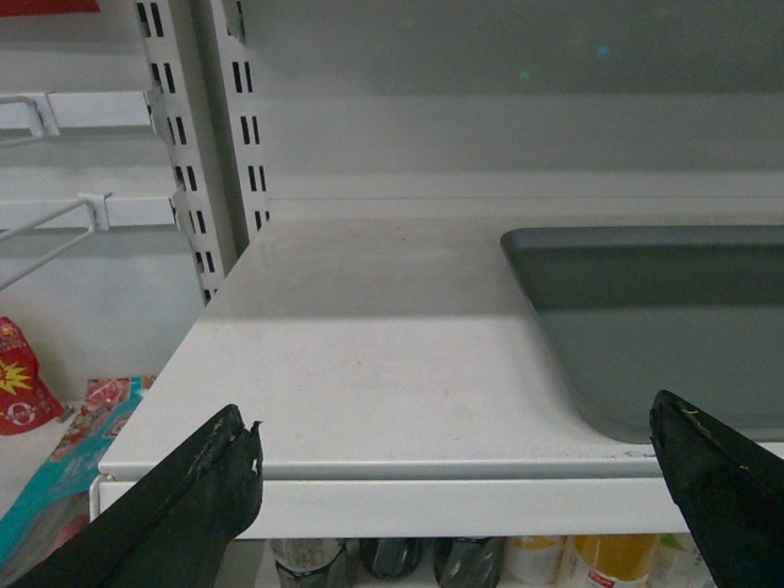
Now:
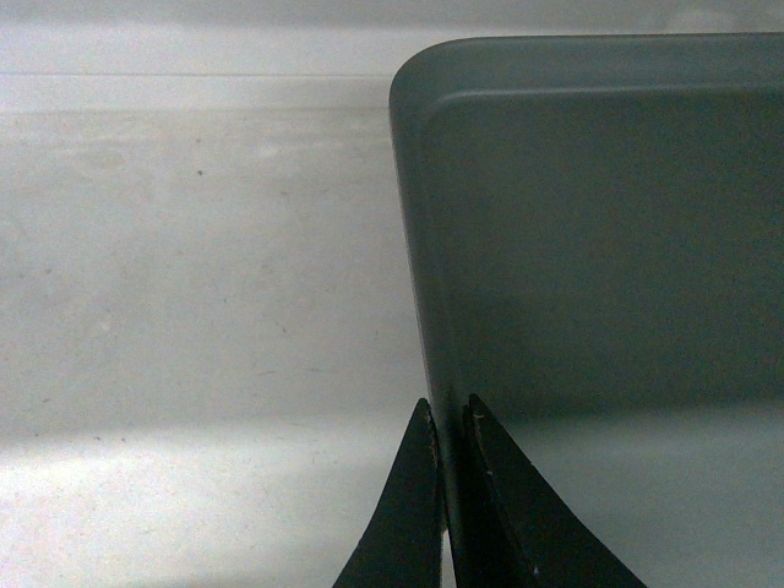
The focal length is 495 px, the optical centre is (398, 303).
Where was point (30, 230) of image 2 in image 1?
[325, 258]
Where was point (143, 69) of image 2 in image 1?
[372, 194]
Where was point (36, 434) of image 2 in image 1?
[357, 316]
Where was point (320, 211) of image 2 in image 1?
[472, 252]
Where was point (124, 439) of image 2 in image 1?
[398, 319]
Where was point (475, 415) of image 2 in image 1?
on the gripper
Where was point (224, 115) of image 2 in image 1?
[410, 218]
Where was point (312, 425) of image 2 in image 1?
[487, 317]
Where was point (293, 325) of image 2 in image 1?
[469, 288]
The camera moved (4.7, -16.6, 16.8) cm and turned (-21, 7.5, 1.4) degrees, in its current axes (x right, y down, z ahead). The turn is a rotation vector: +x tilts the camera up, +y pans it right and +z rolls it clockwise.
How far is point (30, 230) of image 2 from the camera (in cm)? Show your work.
Same point in image 1: (325, 258)
Lens distortion: small
Without the rotation = (325, 258) rotated by (21, -7.5, -1.4) degrees = (241, 58)
Disparity in x = 241 - 30 = 211 px
Pixels from centre = 241 - 398 = -157 px
Depth = (focal length · move right - pixels from centre · move ahead) / disparity = (495 · 4.7 - (-157) · 16.8) / 211 = (2326.5 - (-2637.6)) / 211 = 4964.1 / 211 = 23.5 cm
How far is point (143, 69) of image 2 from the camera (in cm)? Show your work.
Same point in image 1: (372, 194)
Lens distortion: small
Without the rotation = (372, 194) rotated by (21, -7.5, -1.4) degrees = (289, -26)
Disparity in x = 289 - 143 = 146 px
Pixels from centre = 289 - 398 = -109 px
Depth = (focal length · move right - pixels from centre · move ahead) / disparity = (495 · 4.7 - (-109) · 16.8) / 146 = (2326.5 - (-1831.2)) / 146 = 4157.7 / 146 = 28.5 cm
